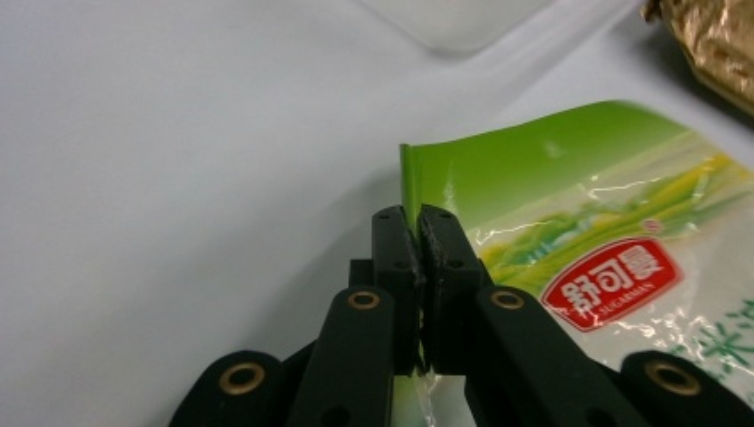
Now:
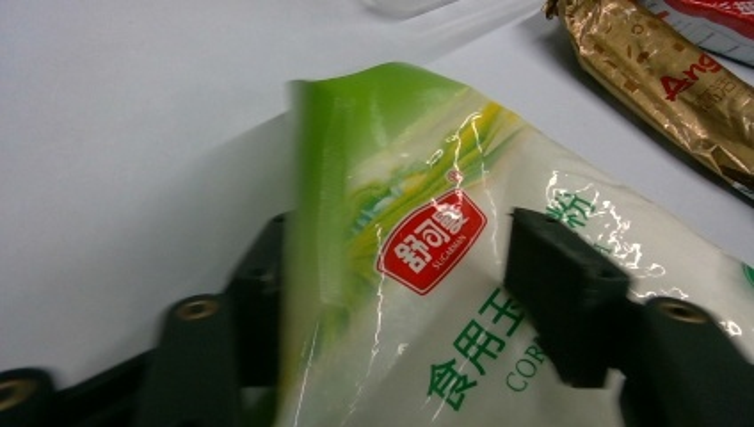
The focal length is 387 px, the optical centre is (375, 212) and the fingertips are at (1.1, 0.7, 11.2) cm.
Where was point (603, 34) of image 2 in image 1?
[727, 35]
